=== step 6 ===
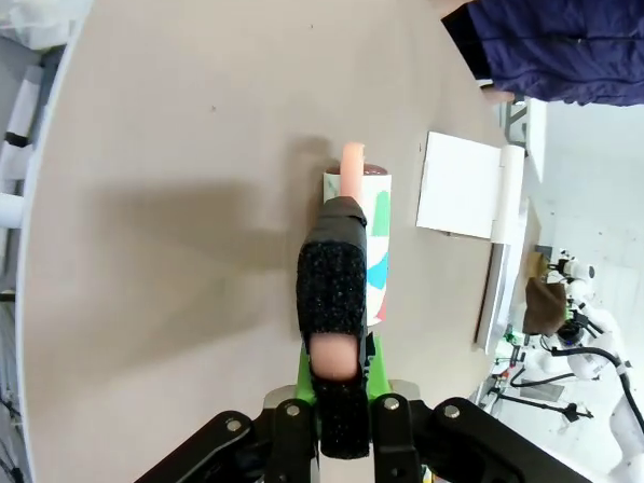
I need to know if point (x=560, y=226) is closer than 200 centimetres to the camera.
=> no
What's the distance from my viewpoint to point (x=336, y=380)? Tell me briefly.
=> Maybe 10.7 centimetres.
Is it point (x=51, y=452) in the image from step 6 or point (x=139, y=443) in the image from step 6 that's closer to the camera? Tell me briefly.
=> Point (x=51, y=452) in the image from step 6, I think.
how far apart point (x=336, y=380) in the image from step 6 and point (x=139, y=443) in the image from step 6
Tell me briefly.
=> 12.8 centimetres or so.
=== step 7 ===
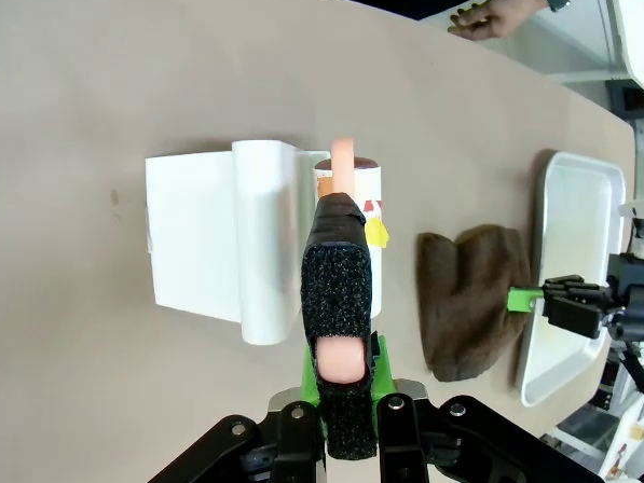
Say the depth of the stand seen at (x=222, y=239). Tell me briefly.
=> Somewhere near 22.0 centimetres.
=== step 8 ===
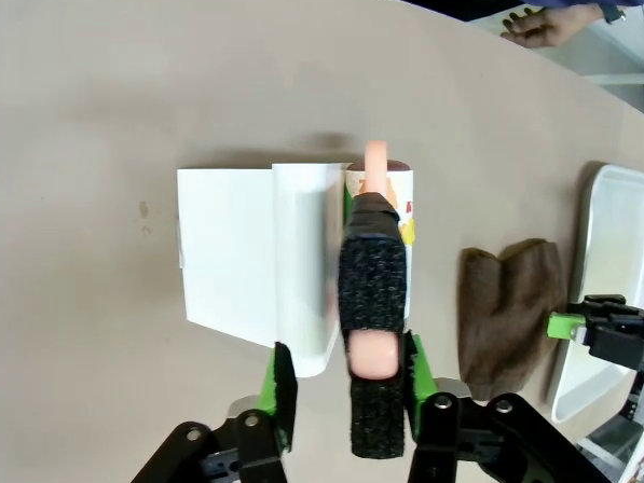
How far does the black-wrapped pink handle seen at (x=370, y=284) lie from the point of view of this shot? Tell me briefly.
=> Approximately 10.7 centimetres.
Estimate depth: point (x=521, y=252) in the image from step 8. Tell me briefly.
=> It's 36.4 centimetres away.
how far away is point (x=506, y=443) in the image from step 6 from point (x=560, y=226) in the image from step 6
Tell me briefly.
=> Somewhere around 373.2 centimetres.
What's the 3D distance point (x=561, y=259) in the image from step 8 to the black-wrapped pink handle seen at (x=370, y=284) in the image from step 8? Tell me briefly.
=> ~41.6 centimetres
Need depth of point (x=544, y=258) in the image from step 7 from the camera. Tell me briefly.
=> Roughly 49.2 centimetres.
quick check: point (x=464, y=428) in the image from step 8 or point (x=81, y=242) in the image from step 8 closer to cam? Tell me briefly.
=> Closer: point (x=464, y=428) in the image from step 8
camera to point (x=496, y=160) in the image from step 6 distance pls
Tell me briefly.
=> Point (x=496, y=160) in the image from step 6 sits about 39.2 centimetres away.
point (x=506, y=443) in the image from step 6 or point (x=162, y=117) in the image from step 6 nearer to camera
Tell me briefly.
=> Point (x=506, y=443) in the image from step 6 is closer to the camera.
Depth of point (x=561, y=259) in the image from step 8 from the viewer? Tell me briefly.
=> 41.5 centimetres or so.
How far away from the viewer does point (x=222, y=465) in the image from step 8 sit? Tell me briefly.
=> Looks like 9.3 centimetres.
